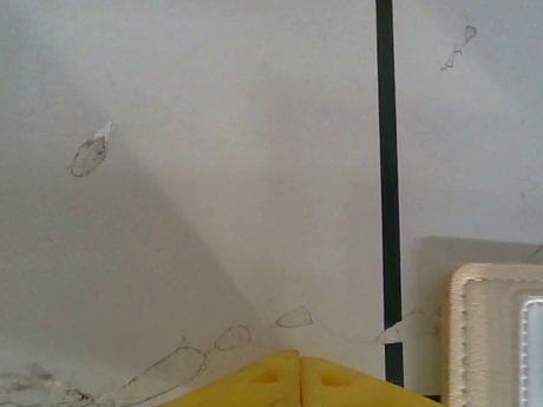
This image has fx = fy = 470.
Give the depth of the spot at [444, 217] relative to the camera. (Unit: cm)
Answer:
10.0 centimeters
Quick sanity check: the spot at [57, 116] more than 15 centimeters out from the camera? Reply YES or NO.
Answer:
NO
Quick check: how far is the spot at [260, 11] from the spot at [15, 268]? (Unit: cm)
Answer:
7.3 centimeters
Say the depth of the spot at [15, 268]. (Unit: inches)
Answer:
3.6 inches
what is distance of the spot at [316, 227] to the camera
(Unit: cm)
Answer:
9.7 centimeters
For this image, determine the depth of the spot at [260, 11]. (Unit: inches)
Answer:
4.0 inches
